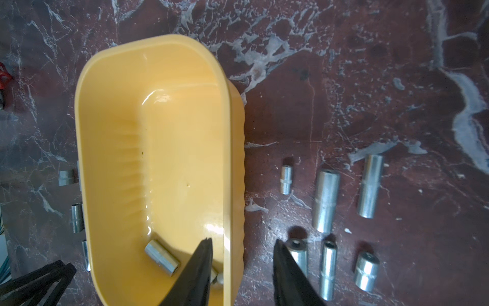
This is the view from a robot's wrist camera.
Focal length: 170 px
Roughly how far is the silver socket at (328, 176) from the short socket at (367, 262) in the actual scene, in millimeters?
71 mm
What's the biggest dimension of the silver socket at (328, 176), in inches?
2.0 in
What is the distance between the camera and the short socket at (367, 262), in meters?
0.138 m
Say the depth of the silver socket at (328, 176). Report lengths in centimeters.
13.8 cm
